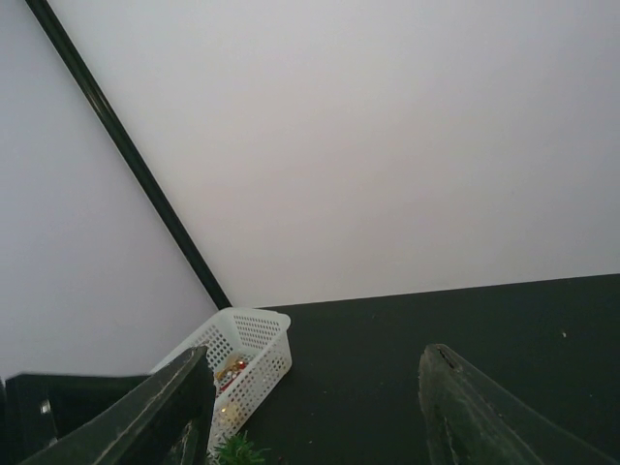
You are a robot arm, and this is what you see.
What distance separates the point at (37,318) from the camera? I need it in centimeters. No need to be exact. Maybe 75 centimeters.
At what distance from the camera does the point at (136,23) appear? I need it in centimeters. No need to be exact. Around 77 centimeters.
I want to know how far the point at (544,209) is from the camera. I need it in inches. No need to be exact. The depth is 25 inches.
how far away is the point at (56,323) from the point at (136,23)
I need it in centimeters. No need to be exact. I'd say 64 centimeters.
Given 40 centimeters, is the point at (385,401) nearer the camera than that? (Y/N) N.
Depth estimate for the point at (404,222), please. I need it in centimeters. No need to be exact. I'd say 75 centimeters.
